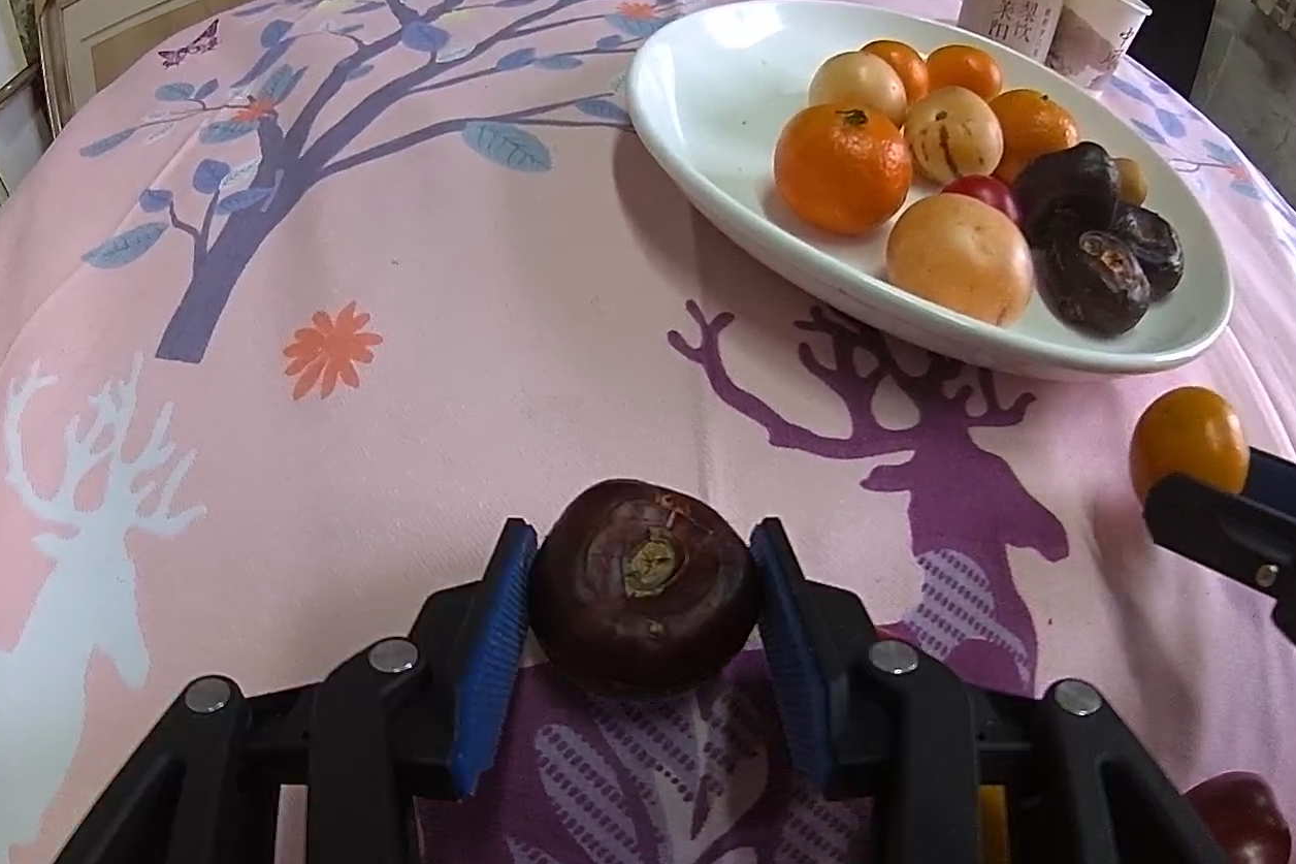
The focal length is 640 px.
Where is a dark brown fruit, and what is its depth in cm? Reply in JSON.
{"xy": [641, 578], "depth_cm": 10.3}
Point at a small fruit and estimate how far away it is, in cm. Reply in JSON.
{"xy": [1179, 424], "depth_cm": 11.6}
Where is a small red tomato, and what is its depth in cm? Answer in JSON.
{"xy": [985, 183], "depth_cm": 17.8}
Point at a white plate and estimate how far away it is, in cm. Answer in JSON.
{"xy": [715, 85], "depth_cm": 24.7}
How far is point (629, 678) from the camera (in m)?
0.100
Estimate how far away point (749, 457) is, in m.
0.152
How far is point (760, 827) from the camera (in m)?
0.100
